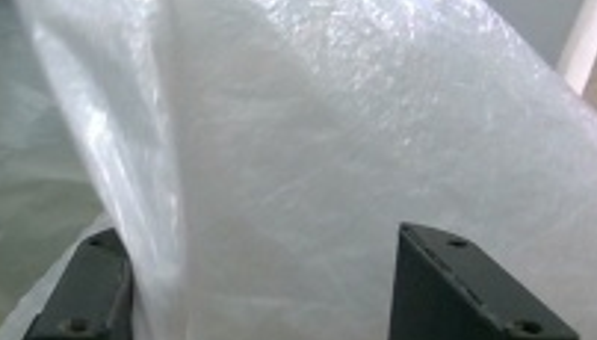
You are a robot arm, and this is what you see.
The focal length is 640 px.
- the spot at pixel x=471, y=267 camera distance: 90 mm
- straight-line distance the spot at pixel x=471, y=267 to the spot at pixel x=500, y=4: 1851 mm
- far object the spot at pixel x=335, y=326 vs the spot at pixel x=500, y=4: the spot at pixel x=500, y=4
- the spot at pixel x=406, y=205 depth: 129 mm
